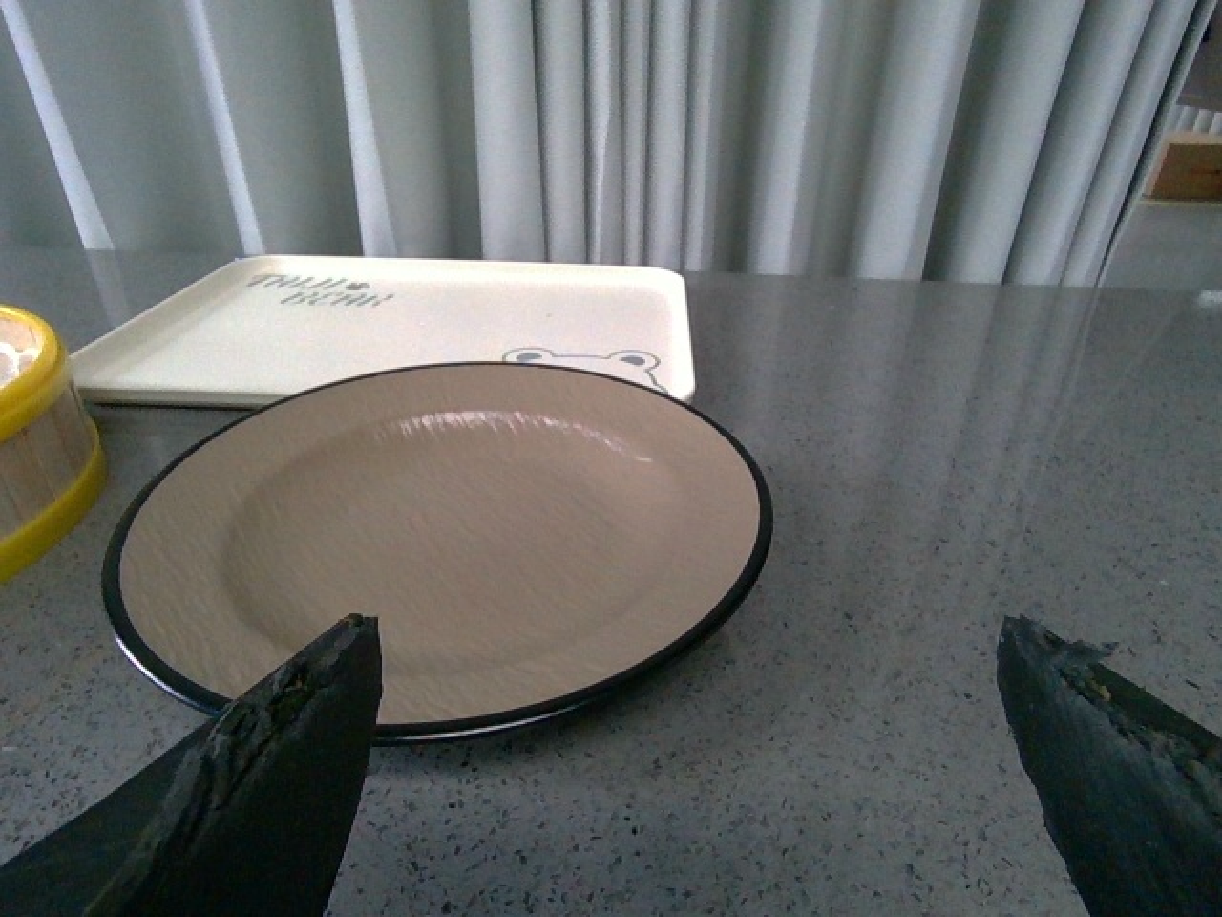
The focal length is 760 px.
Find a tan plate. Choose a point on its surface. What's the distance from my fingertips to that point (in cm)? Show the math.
Where the fingertips would meet: pixel (671, 638), depth ≈ 10.0 cm
Tan plate: pixel (545, 530), depth ≈ 30.5 cm
Forward = object depth − fingertip depth = 30.5 − 10.0 = 20.5 cm
Right of the fingertips ≈ -3.5 cm
Down from the fingertips ≈ 0.2 cm
Distance = √(forward² + right² + down²) = √(20.5² + (-3.5)² + 0.2²) = 20.8 cm
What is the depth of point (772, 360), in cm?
51.8
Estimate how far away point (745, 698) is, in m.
0.254
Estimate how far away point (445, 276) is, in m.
0.648
